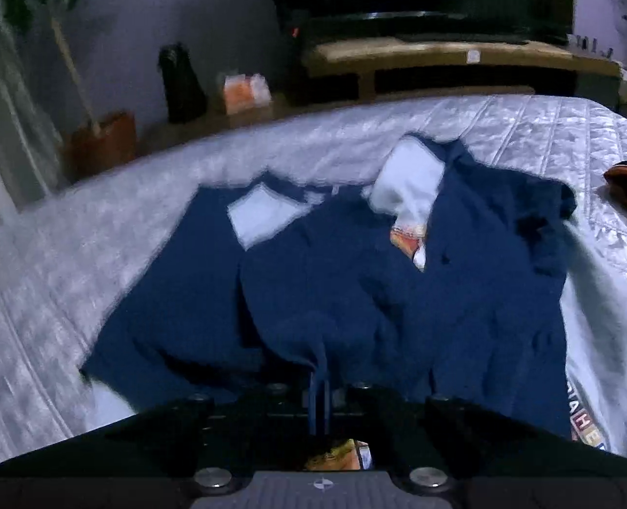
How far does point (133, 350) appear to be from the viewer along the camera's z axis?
18.7cm

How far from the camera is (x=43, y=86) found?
3.236ft

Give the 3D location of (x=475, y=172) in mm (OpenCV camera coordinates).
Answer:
(140, -74, 295)

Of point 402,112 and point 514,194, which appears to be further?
point 402,112

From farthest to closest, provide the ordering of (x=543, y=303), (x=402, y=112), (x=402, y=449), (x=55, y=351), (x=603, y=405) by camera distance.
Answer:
(x=402, y=112) → (x=55, y=351) → (x=543, y=303) → (x=603, y=405) → (x=402, y=449)

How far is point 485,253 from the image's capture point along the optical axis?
0.767 ft

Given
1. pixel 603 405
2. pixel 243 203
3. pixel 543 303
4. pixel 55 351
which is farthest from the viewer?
pixel 243 203

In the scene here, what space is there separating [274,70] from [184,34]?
1.153 ft

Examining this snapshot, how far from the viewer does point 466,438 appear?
64 millimetres

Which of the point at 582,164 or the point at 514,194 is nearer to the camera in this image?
the point at 514,194

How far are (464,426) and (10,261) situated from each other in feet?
1.69

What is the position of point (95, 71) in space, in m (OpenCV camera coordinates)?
(-0.774, -0.671, 1.028)

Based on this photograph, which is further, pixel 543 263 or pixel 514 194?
pixel 514 194

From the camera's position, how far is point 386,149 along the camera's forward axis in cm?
37.1

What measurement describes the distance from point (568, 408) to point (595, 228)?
0.582 ft

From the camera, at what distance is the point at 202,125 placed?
37.80 inches

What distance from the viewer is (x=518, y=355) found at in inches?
6.85

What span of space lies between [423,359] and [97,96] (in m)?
1.39

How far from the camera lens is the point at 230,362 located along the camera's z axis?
0.17 meters

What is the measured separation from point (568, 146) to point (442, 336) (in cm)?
33.7

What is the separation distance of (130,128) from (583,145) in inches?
40.16

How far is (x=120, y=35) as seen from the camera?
0.98 m

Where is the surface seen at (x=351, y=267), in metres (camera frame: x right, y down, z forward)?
(0.021, 0.007, 0.202)
